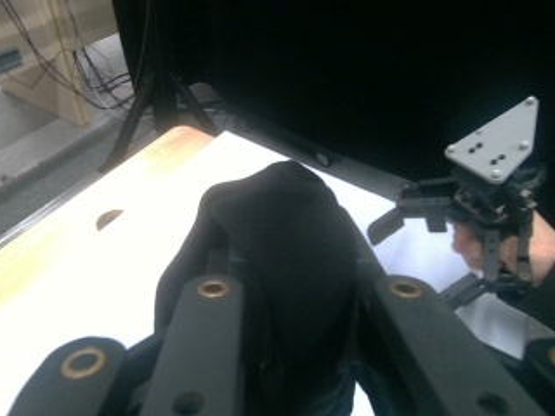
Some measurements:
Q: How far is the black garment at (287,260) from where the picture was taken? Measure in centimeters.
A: 8.2
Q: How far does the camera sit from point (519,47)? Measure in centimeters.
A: 105.8
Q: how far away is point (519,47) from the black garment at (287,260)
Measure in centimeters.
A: 125.0
